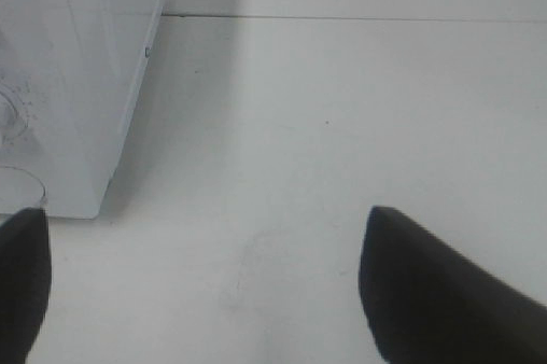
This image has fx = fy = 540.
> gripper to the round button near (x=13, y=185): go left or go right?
Left
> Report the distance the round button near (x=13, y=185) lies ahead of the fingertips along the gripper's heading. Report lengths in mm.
Roughly 182 mm
